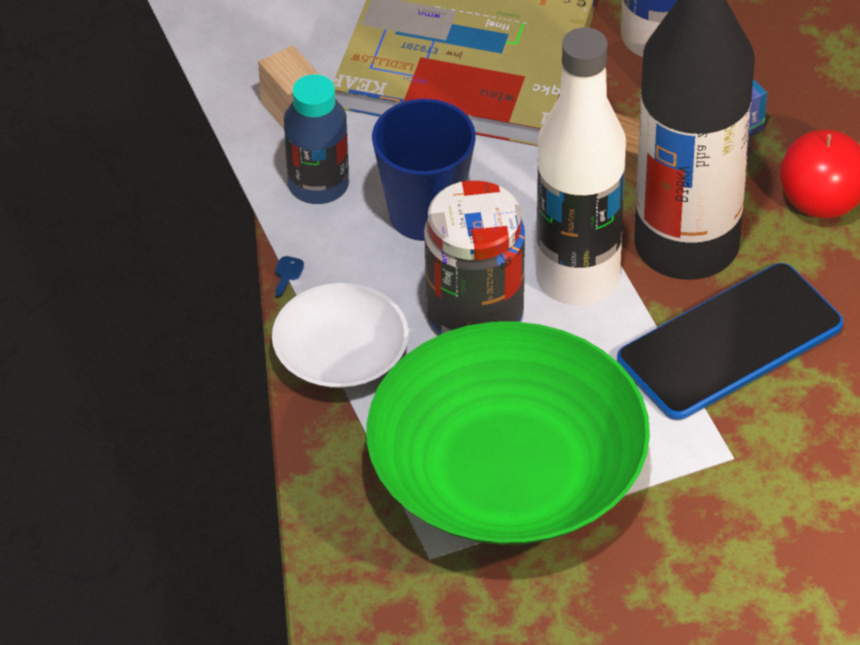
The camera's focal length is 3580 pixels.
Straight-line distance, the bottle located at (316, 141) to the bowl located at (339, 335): 0.14 m.
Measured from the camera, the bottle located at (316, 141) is 2.55 m away.
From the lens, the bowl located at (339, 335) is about 2.51 m away.
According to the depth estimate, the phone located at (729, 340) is 2.50 m from the camera.
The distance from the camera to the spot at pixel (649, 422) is 2.41 m.
